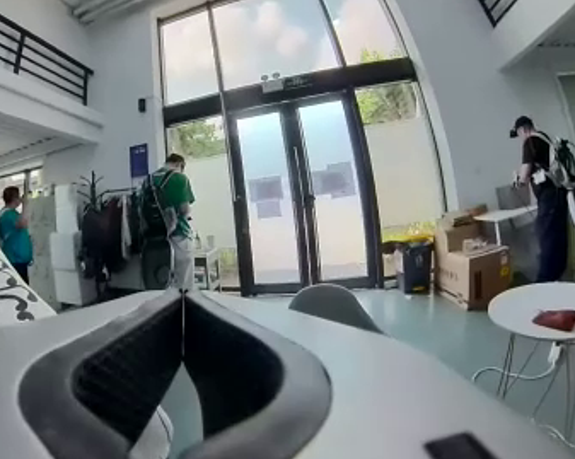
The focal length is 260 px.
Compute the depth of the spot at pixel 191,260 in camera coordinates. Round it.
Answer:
I'd say 82 in.
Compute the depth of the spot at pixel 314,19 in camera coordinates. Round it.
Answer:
I'd say 120 in.
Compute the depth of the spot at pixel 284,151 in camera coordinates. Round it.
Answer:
I'd say 127 in.
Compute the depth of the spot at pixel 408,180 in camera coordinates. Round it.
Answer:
I'd say 128 in.
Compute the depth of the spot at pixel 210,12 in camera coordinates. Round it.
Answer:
I'd say 117 in.
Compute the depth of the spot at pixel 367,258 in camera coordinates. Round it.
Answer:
I'd say 132 in.
